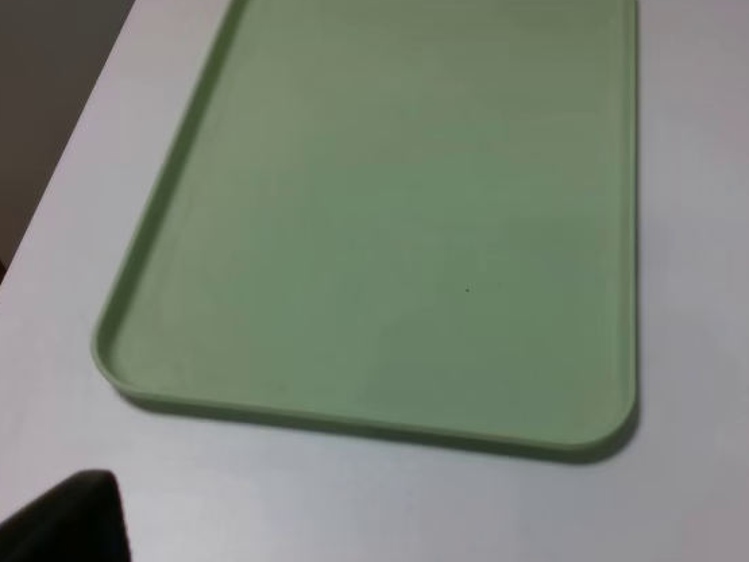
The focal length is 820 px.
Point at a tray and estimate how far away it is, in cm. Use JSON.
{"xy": [385, 241], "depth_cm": 45.7}
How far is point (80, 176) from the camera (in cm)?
49.1
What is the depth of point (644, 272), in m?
0.445
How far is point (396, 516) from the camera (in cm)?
37.0
